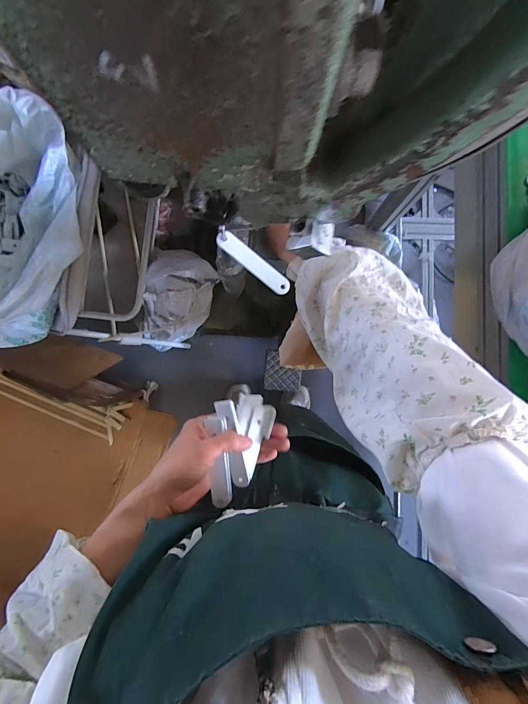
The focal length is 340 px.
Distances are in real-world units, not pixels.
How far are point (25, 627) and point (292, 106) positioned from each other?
16.03 inches

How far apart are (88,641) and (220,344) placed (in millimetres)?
1173

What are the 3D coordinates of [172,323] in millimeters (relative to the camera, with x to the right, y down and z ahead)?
(-311, -97, 1178)

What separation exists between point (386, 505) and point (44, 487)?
1.48m

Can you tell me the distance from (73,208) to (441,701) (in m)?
0.61

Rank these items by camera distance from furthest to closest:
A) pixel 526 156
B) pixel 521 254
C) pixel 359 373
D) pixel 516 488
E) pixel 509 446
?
pixel 526 156
pixel 521 254
pixel 359 373
pixel 509 446
pixel 516 488

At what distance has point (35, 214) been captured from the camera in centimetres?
47.5

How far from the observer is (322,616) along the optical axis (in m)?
0.14

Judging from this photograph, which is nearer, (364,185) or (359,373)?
(364,185)

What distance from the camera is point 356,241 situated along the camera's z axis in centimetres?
127.1

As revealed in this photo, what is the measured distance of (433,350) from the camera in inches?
11.47

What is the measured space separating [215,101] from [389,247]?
1.25 m

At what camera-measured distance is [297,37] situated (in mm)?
88

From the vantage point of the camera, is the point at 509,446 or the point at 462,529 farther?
the point at 509,446

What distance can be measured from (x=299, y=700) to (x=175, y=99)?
0.23 meters

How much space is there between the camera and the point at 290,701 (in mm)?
138

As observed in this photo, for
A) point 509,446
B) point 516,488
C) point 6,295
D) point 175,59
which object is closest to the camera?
point 175,59

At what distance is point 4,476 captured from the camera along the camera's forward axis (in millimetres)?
1313

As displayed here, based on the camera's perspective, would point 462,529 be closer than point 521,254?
Yes

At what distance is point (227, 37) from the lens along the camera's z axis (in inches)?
3.51

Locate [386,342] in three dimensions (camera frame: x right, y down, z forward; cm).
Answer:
(11.6, -0.9, 32.7)

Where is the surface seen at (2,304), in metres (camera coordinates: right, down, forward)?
(-0.354, -0.064, 0.467)

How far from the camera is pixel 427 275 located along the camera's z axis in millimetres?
1292
